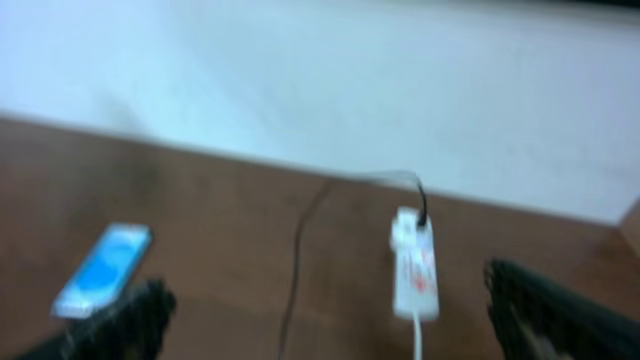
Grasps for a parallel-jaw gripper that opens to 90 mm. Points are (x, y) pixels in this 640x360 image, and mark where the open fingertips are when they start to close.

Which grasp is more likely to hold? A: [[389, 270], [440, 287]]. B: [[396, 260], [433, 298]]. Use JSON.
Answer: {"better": "A", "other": "too_narrow"}

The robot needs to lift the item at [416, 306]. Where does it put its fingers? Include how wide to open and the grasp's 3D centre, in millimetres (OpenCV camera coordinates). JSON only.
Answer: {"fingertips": [[390, 267], [437, 281]], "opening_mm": 78, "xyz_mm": [160, 159, 536]}

